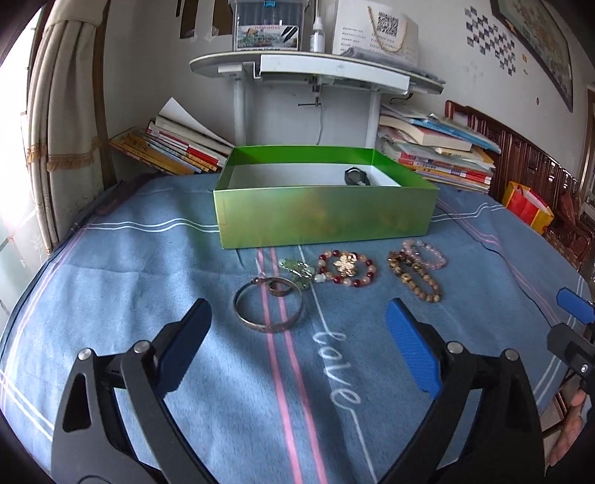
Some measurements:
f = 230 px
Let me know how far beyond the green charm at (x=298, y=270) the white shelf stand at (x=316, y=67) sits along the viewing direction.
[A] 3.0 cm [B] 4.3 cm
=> [B]
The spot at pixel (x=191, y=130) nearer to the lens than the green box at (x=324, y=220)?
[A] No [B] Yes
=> [A]
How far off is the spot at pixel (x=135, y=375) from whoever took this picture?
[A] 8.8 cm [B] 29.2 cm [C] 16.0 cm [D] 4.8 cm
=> [D]
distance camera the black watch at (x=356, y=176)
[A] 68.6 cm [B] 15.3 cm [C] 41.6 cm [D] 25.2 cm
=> [C]
